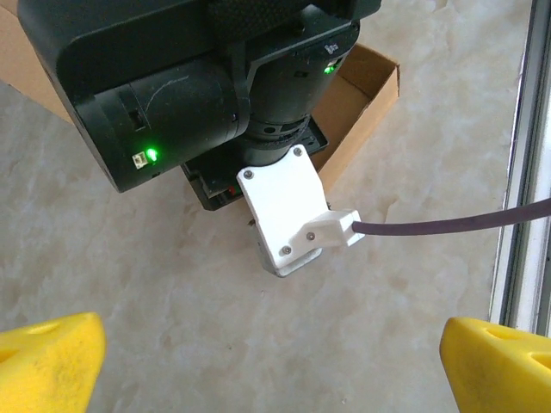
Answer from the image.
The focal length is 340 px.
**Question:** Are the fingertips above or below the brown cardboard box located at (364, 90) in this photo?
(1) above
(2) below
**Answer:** (2) below

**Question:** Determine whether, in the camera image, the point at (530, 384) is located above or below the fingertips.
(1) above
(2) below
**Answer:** (2) below

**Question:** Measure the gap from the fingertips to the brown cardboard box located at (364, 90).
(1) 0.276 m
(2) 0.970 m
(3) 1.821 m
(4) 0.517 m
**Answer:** (1) 0.276 m

